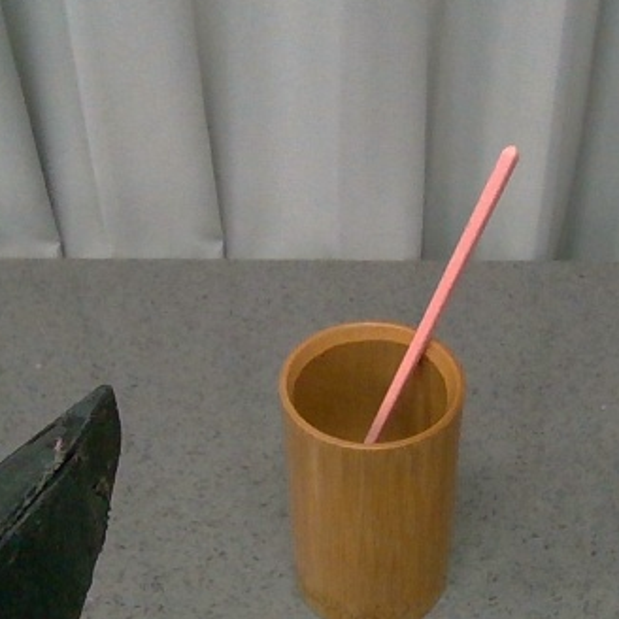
(1) remaining TCP advance to the chopstick? Tell me briefly.
Solution: Estimated 21 centimetres.
(2) Distance, please: fingertips to the holder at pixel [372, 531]. Tell me briefly.
Solution: 24 centimetres away.
(3) left or right of the gripper, the chopstick? Tell me briefly.
Solution: Should be right.
